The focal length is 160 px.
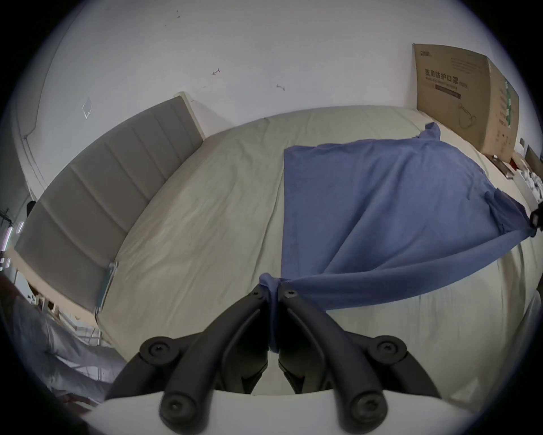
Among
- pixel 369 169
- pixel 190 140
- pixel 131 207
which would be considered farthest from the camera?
pixel 190 140

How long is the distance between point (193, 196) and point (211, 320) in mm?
339

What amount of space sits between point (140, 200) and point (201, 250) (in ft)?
1.507

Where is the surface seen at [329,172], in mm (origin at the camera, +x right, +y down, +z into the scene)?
(125, -99, 322)

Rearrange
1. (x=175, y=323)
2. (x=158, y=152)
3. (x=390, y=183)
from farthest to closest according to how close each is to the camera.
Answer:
1. (x=158, y=152)
2. (x=390, y=183)
3. (x=175, y=323)

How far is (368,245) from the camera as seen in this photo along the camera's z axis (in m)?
0.183

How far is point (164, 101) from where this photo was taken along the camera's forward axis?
22.81 inches

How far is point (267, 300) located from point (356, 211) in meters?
0.208

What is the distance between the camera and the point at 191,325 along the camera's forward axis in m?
0.181

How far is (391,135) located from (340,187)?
35.9cm

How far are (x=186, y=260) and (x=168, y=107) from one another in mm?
849

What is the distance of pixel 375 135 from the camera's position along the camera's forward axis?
15.93 inches

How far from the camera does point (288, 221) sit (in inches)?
10.49

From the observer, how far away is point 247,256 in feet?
0.792

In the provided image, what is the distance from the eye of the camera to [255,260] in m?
0.233

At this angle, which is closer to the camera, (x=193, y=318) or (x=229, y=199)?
(x=193, y=318)

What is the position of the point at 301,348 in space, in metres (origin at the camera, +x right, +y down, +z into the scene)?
(0.015, 0.064, 0.062)

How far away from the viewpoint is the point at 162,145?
0.601m

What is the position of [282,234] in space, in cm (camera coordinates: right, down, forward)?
(1.6, 2.6, 25.2)

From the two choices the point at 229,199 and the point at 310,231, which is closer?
the point at 310,231

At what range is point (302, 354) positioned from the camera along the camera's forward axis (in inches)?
2.39

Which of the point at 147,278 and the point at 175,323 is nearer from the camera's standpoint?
the point at 175,323

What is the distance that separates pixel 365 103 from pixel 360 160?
787 mm
